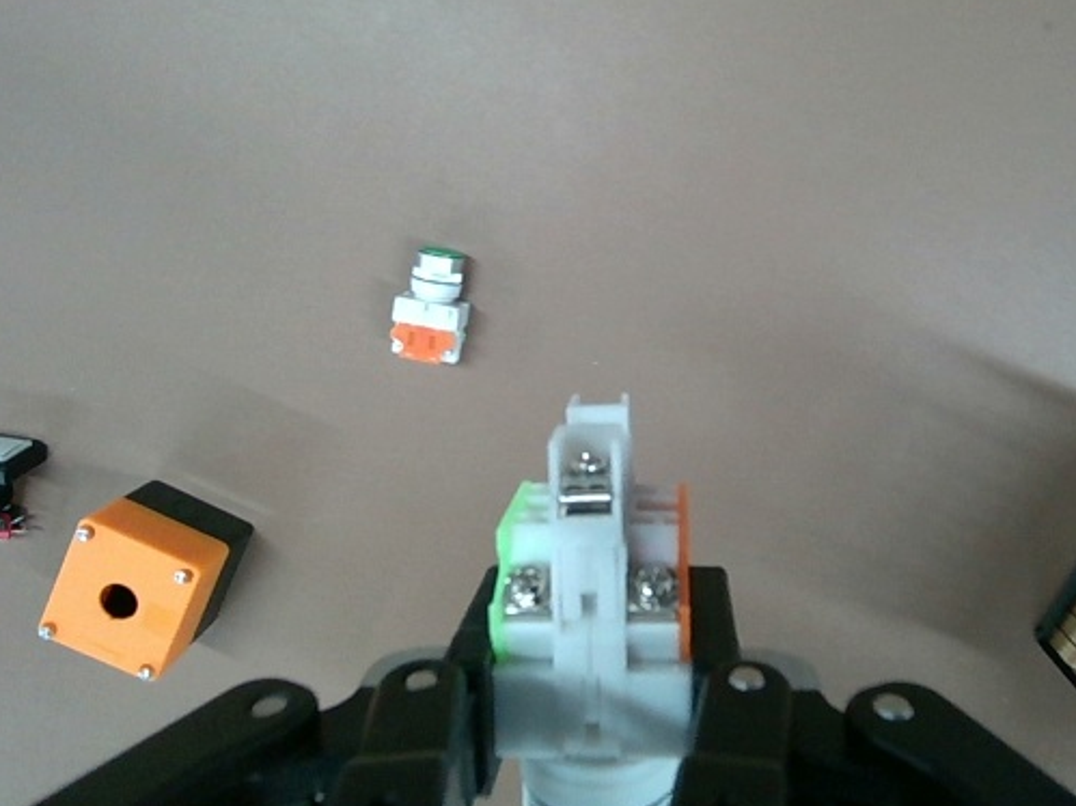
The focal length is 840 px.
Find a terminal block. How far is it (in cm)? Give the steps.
Location: (589, 615)
Opposite edges: (488, 616), (688, 616)
Apparent span = 688 - 488 = 200 px
True span ≈ 3.2 cm
Distance from the camera = focal length × true span / apparent span = 840 × 3.2 / 200 = 13.4 cm
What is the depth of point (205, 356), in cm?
49.9
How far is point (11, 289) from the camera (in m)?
0.493
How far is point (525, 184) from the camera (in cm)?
48.0
